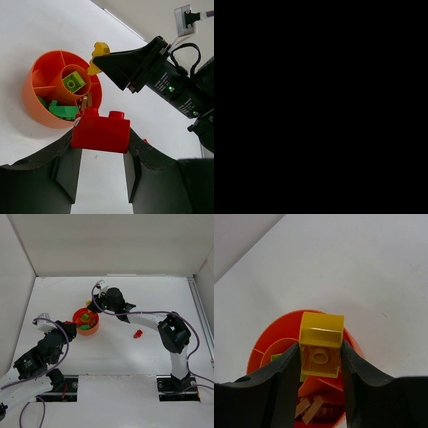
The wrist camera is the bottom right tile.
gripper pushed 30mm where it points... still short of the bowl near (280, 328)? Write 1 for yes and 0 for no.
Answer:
1
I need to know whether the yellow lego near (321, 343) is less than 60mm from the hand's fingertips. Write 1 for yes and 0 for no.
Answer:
1
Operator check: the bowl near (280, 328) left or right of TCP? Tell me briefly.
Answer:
The bowl near (280, 328)? left.
